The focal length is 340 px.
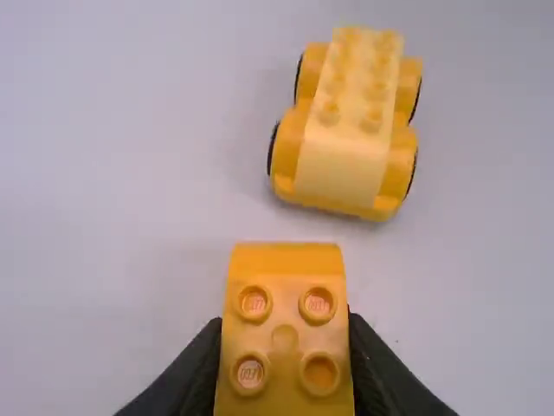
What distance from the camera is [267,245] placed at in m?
0.103

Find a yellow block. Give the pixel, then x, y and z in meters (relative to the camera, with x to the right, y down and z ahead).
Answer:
(286,334), at (0.000, 0.031, 0.086)

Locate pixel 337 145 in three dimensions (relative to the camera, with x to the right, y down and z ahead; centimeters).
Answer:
(1.9, -2.4, 12.1)

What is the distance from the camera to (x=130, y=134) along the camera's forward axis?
0.547 feet

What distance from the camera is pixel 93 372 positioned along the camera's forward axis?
0.116m

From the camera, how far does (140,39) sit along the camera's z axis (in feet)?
0.663

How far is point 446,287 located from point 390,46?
4.05 inches

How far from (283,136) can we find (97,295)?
94 mm

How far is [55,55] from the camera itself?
0.195 m

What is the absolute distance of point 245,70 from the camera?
18.9 centimetres

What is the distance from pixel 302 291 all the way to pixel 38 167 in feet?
0.472

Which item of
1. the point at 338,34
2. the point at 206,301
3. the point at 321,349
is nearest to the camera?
the point at 321,349

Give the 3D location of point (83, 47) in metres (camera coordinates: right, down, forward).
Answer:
(-0.119, -0.097, 0.198)

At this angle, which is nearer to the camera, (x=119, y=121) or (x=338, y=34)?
(x=338, y=34)

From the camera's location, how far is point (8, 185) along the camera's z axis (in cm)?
15.2

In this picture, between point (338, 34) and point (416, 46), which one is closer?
point (338, 34)

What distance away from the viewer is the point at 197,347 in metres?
0.073

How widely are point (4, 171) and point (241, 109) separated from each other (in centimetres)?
11.5
